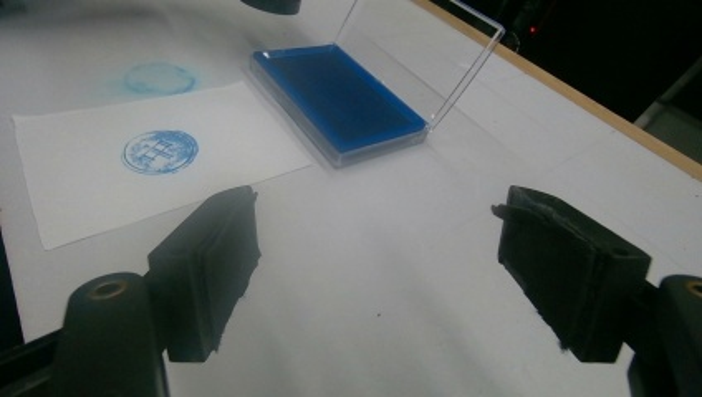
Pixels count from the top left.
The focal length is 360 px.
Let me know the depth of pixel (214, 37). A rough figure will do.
33 cm
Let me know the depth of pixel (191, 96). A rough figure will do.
27 cm
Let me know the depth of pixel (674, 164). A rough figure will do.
39 cm
